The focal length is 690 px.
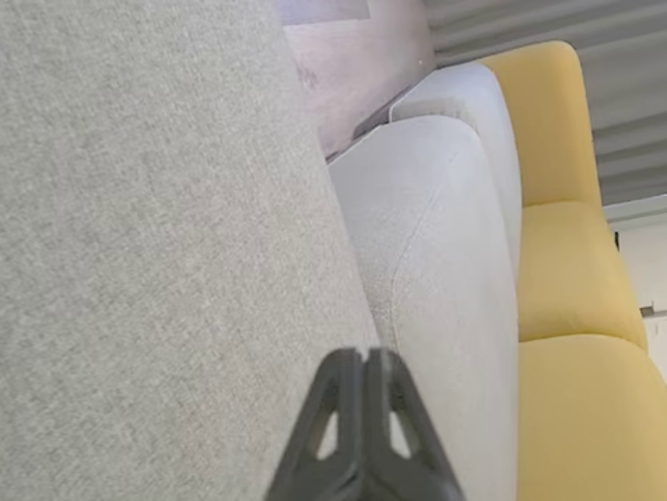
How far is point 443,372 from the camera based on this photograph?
0.695 m

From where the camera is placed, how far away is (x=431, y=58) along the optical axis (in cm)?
339.0

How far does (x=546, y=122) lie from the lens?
275.2 cm

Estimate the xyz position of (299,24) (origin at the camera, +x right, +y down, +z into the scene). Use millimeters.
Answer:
(-75, -509, 1604)

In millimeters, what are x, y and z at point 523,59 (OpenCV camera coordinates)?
(758, -758, 2777)

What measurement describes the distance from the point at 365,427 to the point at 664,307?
2.573m

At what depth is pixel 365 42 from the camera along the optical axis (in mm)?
2188

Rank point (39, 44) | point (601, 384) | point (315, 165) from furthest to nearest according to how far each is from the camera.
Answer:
point (601, 384)
point (315, 165)
point (39, 44)

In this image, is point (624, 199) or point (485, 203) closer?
point (485, 203)

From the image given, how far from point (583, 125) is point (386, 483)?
2.949 m

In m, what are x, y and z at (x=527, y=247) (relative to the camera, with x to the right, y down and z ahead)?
(0.670, -0.011, 2.352)

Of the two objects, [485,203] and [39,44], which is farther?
[485,203]

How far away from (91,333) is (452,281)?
0.672 m

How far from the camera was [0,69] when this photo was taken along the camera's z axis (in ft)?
0.527

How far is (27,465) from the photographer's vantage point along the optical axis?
0.142 metres

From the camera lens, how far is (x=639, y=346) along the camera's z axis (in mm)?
1709

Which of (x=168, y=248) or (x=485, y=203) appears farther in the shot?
(x=485, y=203)

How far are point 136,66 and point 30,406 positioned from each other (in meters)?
0.111

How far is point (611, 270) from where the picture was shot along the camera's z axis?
2.045m

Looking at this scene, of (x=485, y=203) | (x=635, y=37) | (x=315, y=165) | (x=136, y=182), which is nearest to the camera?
(x=136, y=182)

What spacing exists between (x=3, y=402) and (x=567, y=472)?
1.213m

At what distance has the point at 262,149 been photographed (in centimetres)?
29.1

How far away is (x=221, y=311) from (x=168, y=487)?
0.063 m
